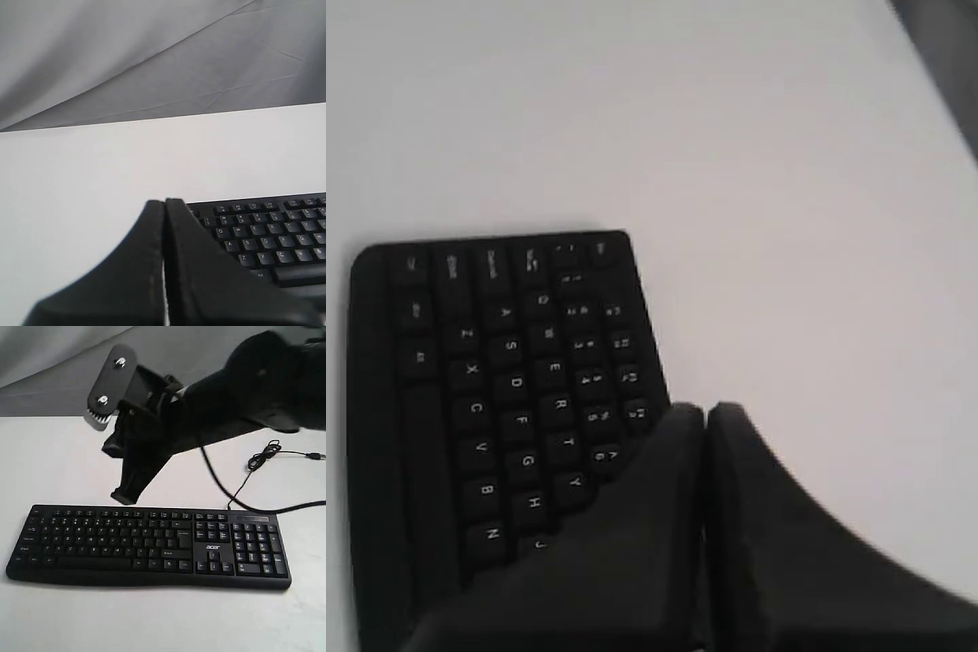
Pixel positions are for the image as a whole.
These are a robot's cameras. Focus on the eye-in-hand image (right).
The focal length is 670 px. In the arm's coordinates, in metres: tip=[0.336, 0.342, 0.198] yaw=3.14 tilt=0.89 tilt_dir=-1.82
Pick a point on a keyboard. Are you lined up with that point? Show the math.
Keyboard: at (494, 395)
Going straight down, the gripper lands at: (544, 592)
Error right in the picture ≈ -0.035 m
Error up in the picture ≈ 0.082 m
Picture right, in the arm's axes = (cos(yaw), sin(yaw)) = (cos(3.14), sin(3.14)) = (-1.000, 0.002)
Picture up, in the arm's axes = (-sin(yaw), cos(yaw)) = (-0.002, -1.000)
Move = error right × picture right + error up × picture up = -0.035 × (-1.000, 0.002) + 0.082 × (-0.002, -1.000) = (0.035, -0.082) m
New position = tip + move = (0.336, 0.342) + (0.035, -0.082) = (0.371, 0.260) m
Length of the move = √(0.035² + (-0.082)²) = 0.089 m
Lined up (within 0.02 m)? 0.089 ≥ 0.02, so no
